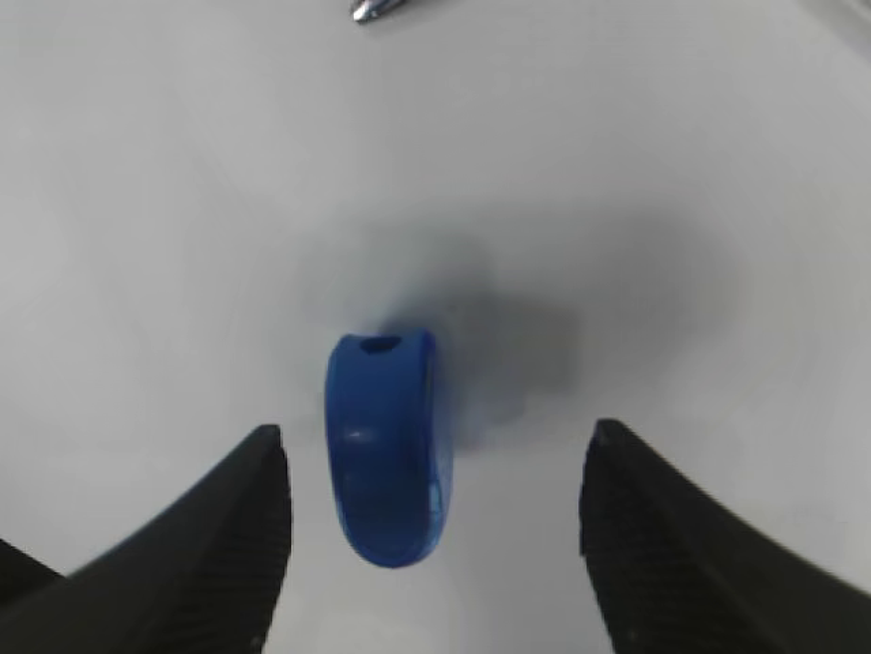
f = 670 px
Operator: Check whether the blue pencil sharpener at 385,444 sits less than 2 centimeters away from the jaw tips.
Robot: yes
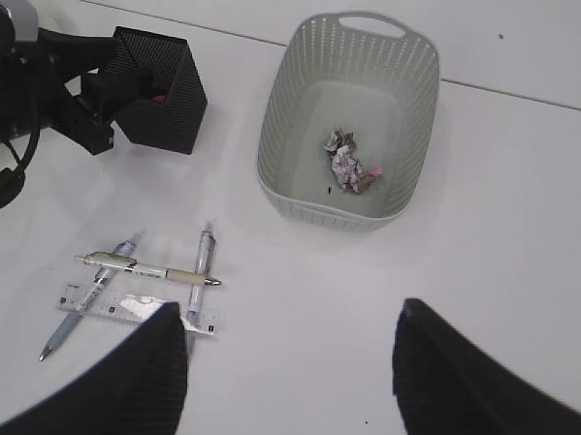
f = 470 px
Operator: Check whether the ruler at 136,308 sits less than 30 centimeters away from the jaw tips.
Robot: no
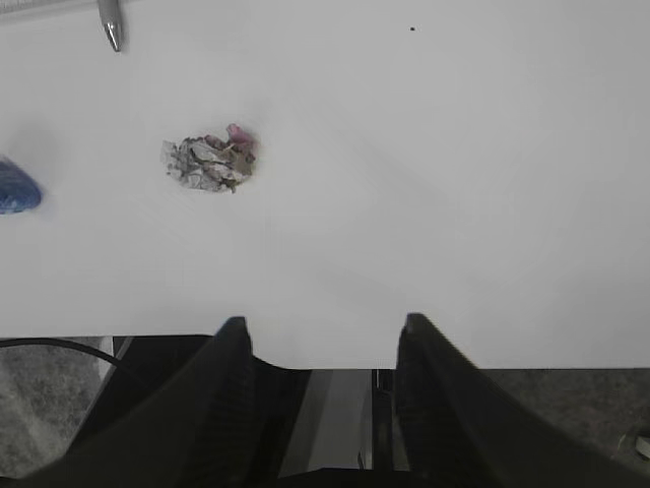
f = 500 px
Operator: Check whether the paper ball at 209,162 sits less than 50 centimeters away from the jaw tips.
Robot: yes
